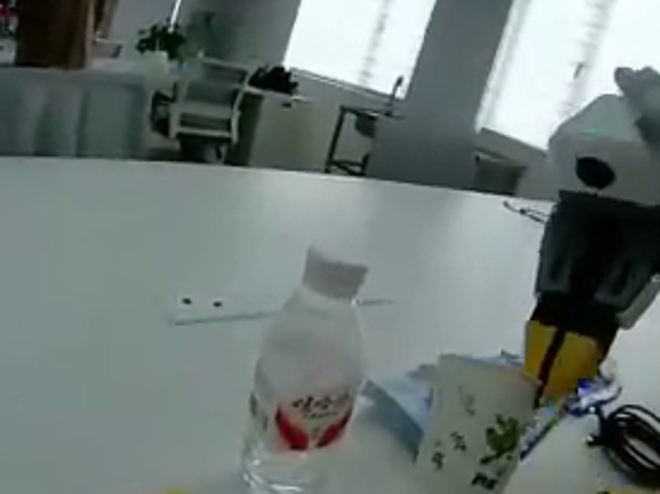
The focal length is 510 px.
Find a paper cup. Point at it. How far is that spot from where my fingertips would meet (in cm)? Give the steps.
Where the fingertips would meet: pixel (389, 471), depth ≈ 12.4 cm
Paper cup: pixel (485, 401), depth ≈ 30.5 cm
Ahead = object depth − fingertip depth = 30.5 − 12.4 = 18.1 cm
Right of the fingertips ≈ 5.6 cm
Down from the fingertips ≈ 2.7 cm
Distance = √(ahead² + right² + down²) = √(18.1² + 5.6² + 2.7²) = 19.1 cm
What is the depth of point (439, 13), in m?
3.15
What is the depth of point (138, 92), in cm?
100.2
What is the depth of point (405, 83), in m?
3.44
